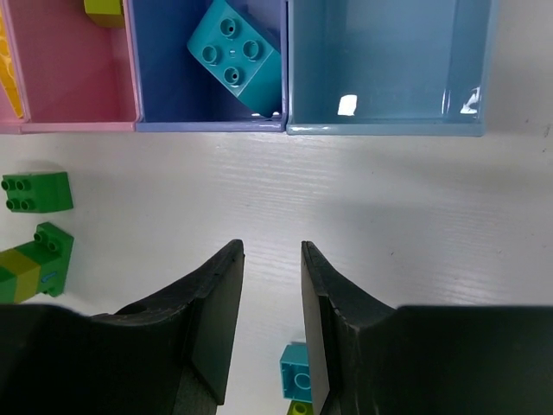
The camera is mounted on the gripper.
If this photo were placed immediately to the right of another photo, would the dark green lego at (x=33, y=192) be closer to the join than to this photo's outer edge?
Yes
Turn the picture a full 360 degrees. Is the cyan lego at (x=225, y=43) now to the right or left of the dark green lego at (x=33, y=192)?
Right
